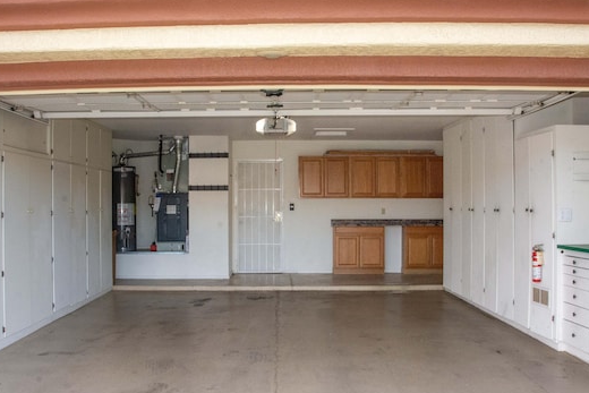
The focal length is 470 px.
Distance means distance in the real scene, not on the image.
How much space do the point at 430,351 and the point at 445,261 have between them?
3.31 m

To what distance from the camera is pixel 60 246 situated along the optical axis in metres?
5.77

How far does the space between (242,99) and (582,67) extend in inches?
111

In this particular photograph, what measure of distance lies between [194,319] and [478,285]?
379 centimetres

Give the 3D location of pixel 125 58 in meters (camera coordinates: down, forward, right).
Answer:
(-0.75, 2.53, -0.93)

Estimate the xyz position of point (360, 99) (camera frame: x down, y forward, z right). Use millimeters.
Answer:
(-953, 4634, 646)

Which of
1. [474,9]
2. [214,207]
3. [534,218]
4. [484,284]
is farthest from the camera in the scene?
[214,207]

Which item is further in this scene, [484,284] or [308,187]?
[308,187]

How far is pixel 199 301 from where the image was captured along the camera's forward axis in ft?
22.4

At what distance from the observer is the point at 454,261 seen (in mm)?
7259

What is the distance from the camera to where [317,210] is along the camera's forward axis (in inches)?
370

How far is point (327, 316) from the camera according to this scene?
5.98 m

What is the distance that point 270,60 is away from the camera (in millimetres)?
2702

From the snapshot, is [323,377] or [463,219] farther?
[463,219]

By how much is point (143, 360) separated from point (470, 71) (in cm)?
364

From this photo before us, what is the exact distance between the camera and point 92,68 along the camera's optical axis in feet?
9.07

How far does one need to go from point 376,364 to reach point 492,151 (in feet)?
10.6

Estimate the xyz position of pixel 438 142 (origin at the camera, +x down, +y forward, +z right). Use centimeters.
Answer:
(-109, 960, 291)

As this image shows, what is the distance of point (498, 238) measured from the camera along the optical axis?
575 centimetres

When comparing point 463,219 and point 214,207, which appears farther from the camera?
point 214,207

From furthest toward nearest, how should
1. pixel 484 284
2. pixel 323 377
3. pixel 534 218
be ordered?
pixel 484 284, pixel 534 218, pixel 323 377

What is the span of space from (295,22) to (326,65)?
501mm

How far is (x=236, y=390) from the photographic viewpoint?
3.61 m
